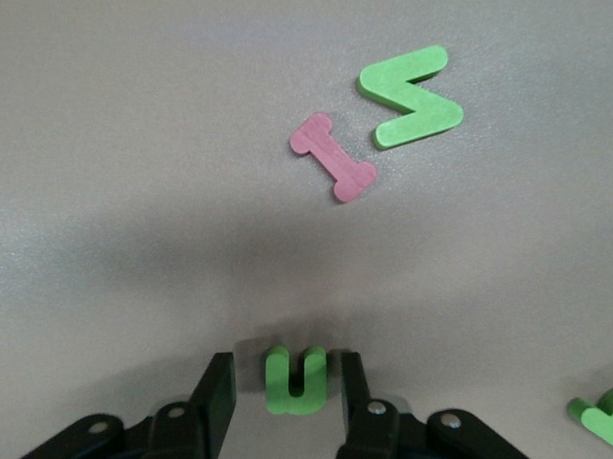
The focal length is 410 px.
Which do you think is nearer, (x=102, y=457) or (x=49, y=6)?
(x=102, y=457)

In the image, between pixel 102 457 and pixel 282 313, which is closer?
pixel 102 457

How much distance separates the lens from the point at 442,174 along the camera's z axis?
147mm

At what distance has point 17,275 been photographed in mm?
157

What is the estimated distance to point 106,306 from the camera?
159 mm

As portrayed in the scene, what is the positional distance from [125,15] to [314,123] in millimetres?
77

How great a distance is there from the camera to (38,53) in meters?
0.15

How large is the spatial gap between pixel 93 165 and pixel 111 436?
96mm

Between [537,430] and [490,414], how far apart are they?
20 mm

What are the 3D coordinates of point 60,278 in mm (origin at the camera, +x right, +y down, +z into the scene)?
(-93, 19, 157)

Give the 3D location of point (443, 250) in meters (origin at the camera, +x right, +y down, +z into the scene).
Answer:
(0.051, 0.008, 0.152)

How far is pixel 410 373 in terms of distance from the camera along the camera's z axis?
0.527 feet

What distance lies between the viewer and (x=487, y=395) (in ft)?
0.53

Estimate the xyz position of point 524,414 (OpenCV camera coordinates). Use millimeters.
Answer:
(86, 73, 161)

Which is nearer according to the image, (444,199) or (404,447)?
(404,447)

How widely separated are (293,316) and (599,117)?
132 millimetres

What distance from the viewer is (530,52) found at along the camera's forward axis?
139mm

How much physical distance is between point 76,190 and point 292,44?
9.5cm

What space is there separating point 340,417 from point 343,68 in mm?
129

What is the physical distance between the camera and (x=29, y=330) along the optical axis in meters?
0.16

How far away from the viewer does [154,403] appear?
0.539 feet
